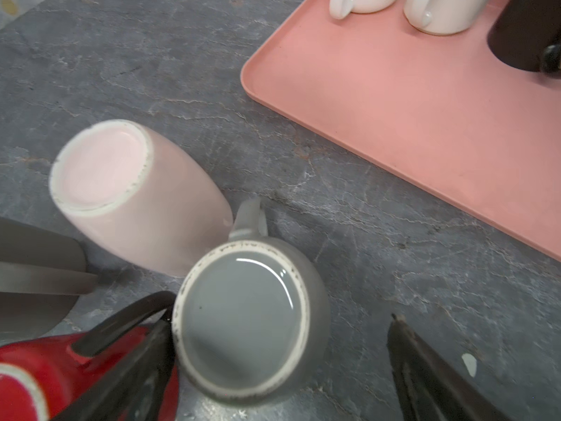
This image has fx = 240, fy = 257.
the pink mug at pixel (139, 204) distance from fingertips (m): 0.087
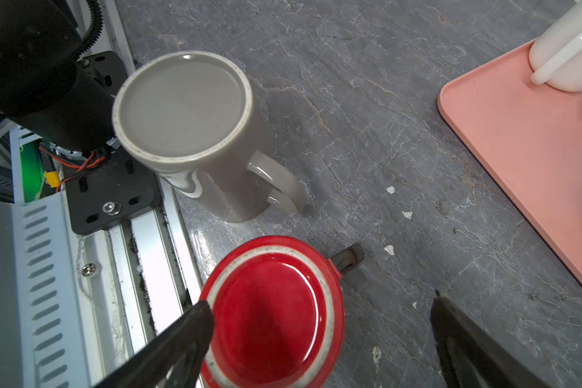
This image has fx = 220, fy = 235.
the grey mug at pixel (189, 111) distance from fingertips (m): 0.121
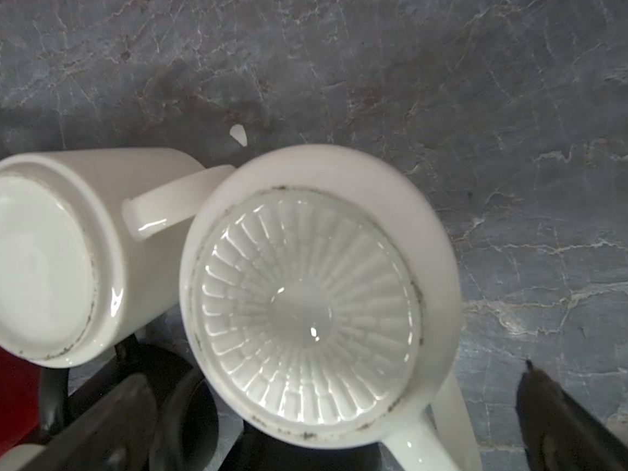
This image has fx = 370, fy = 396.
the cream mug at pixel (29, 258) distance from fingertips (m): 0.127
